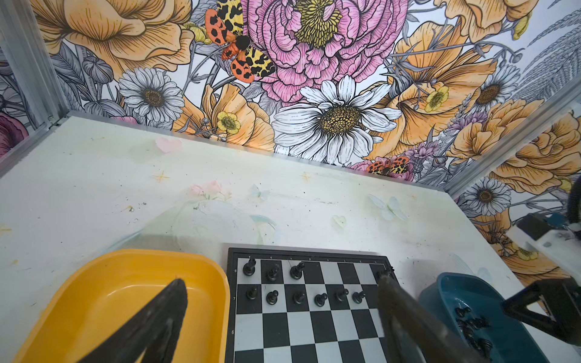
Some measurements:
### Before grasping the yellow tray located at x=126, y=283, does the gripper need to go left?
Yes.

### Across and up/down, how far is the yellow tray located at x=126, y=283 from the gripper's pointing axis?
Left by 7.7 inches, down by 5.6 inches.

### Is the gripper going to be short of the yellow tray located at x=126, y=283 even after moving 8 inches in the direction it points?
No.

